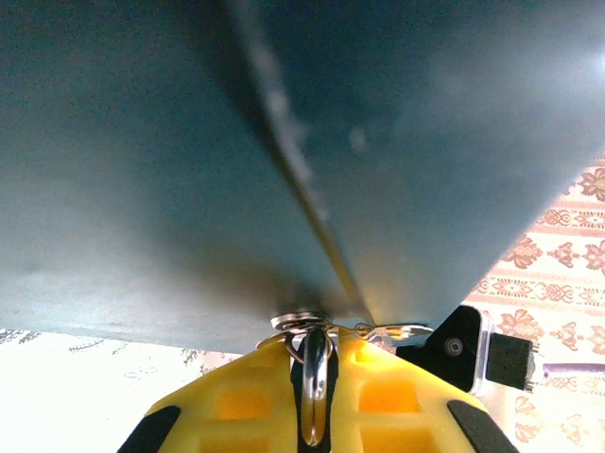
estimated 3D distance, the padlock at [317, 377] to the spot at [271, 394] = 10 mm
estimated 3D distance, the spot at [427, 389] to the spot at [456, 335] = 125 mm
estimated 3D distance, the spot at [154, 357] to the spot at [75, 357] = 40 mm
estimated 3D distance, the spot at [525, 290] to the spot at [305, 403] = 698 mm
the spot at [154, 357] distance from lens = 147 mm
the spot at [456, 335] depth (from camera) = 180 mm
